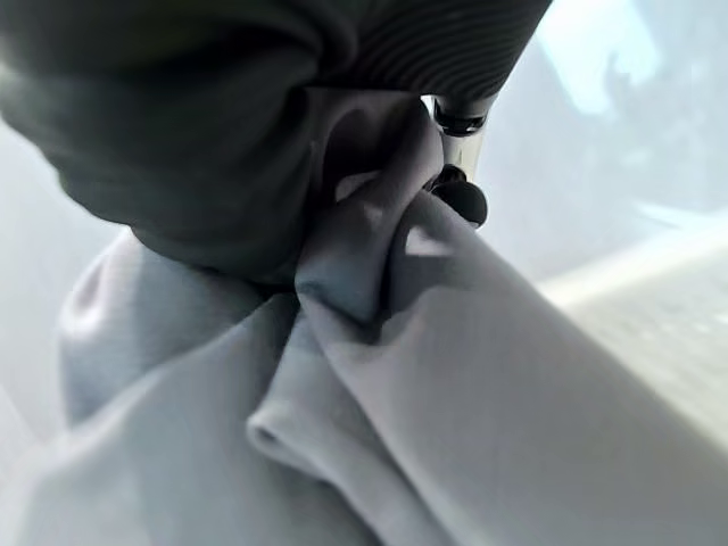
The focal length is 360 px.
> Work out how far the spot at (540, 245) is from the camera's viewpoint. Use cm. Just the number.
42.0
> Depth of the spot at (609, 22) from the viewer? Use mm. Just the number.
348
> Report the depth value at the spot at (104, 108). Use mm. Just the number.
53
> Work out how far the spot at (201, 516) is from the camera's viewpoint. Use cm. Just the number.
7.3
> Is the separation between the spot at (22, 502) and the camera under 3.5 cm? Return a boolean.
false
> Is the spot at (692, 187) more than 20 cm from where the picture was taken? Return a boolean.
true
